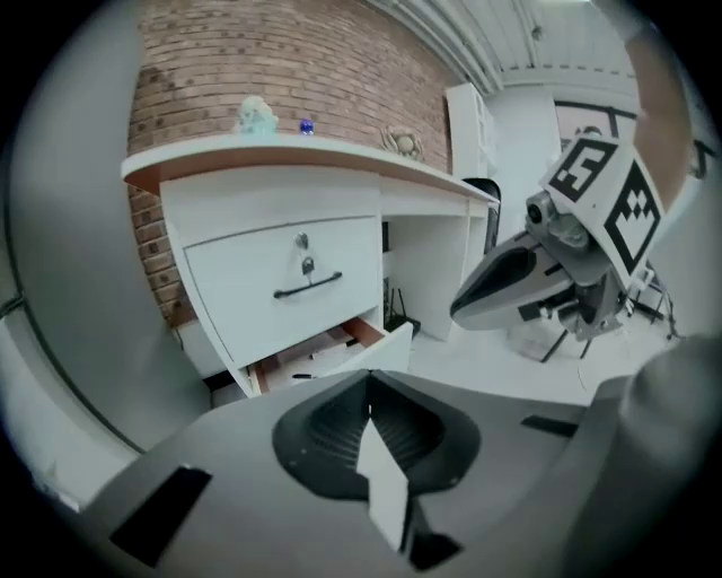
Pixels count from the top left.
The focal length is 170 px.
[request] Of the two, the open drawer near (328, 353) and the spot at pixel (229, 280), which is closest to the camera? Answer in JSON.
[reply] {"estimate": "spot at pixel (229, 280)"}
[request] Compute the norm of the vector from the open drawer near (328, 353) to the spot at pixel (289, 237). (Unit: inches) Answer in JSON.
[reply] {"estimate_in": 13.7}
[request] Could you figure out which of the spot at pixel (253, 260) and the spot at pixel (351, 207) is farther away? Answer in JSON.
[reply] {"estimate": "spot at pixel (351, 207)"}
